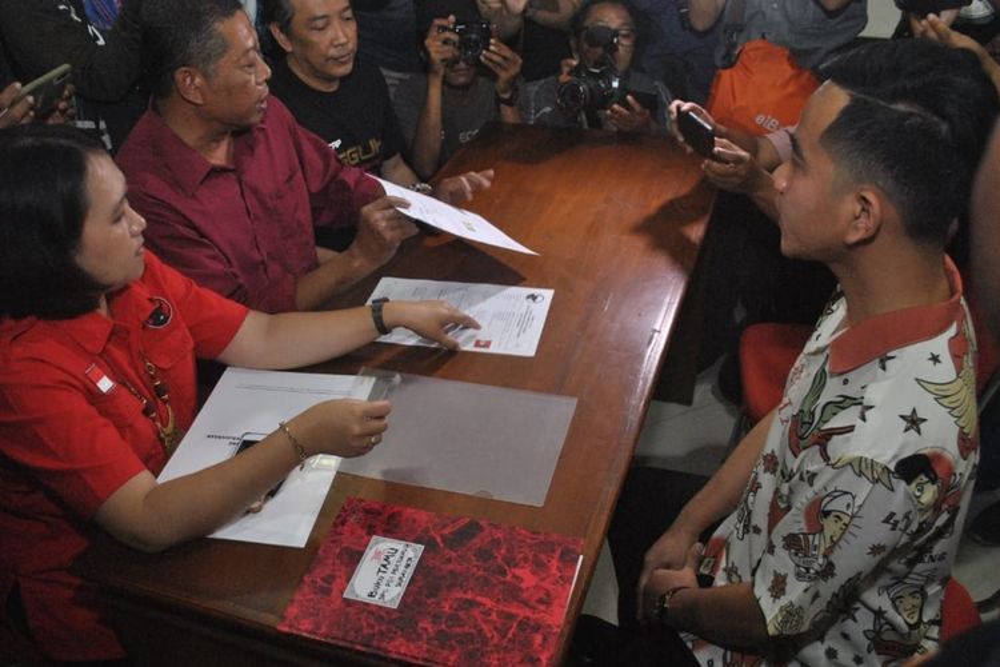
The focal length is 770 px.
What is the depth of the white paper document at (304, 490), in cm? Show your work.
Edge pixels: (292, 372), (220, 539)
Actual span ≈ 27.6 cm
Apparent span = √((292 - 220)² + (539 - 372)²) = 182 px
Distance = focal length · actual span / apparent span = 770 · 27.6 / 182 = 116.8 cm
